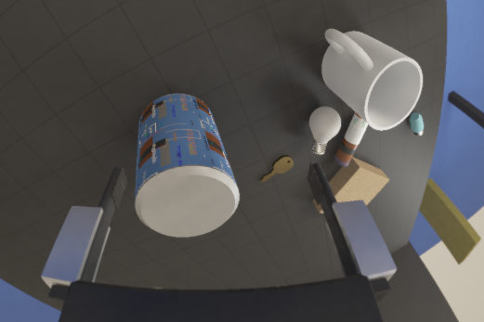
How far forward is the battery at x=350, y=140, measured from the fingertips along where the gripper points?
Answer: about 15 cm
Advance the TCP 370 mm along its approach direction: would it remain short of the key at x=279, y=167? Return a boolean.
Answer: false
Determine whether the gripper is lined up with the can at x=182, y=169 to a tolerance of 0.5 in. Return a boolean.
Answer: false
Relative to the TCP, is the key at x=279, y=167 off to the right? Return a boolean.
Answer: true
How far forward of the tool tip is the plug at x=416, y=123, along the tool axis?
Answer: about 17 cm
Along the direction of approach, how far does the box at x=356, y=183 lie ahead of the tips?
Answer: about 15 cm
